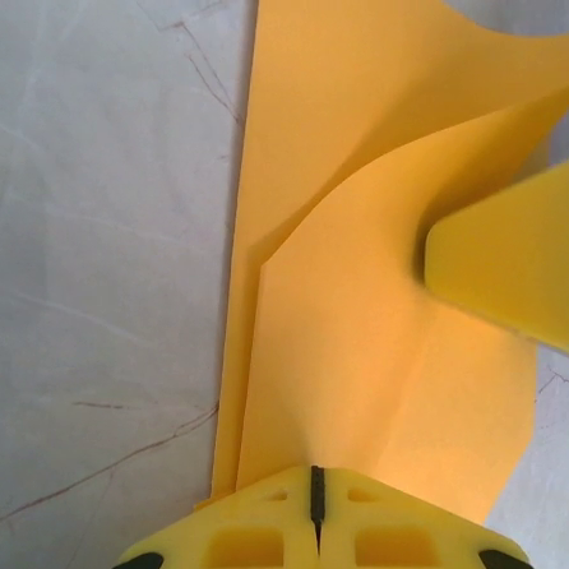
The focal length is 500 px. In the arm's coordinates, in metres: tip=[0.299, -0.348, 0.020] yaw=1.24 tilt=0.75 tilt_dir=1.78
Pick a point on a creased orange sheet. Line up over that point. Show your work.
Creased orange sheet: pixel (396, 111)
Where the gripper would land: (306, 490)
Offset right in the image ≈ 0.021 m
Offset up in the image ≈ 0.073 m
Image right, in the arm's axes = (cos(yaw), sin(yaw)) = (cos(1.24), sin(1.24)) = (0.325, 0.946)
Image up, in the arm's axes = (-sin(yaw), cos(yaw)) = (-0.946, 0.325)
Move = offset right × image right + offset up × image up = 0.021 × (0.325, 0.946) + 0.073 × (-0.946, 0.325) = (-0.062, 0.044) m
Goal = tip + move = (0.299, -0.348) + (-0.062, 0.044) = (0.237, -0.304) m
Distance to move = √((-0.062)² + 0.044²) = 0.076 m
Lined up before moving (within 0.02 m)? 0.076 ≥ 0.02, so no
